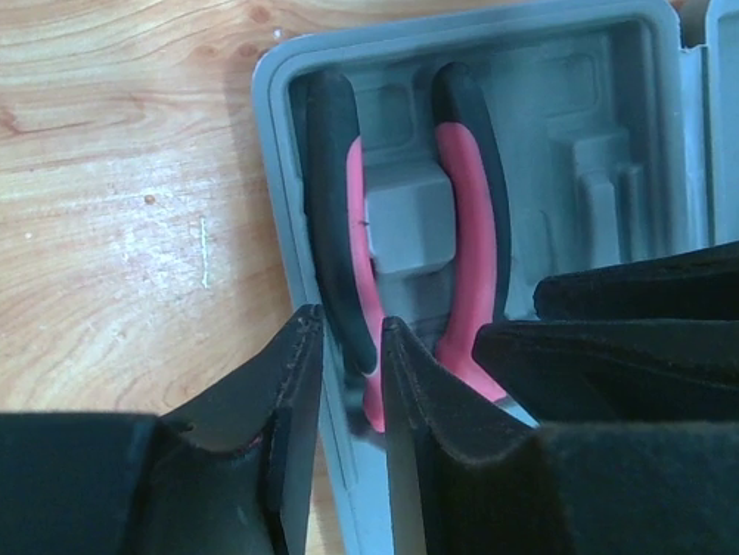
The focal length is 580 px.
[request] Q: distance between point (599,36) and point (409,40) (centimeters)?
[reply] around 6.5 centimeters
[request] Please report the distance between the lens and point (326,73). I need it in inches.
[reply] around 5.7 inches
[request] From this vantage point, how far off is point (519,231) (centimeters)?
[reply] around 18.6 centimeters
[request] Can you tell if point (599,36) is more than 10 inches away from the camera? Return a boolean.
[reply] false
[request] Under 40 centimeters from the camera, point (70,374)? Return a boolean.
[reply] true
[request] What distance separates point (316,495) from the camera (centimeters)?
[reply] around 20.3 centimeters
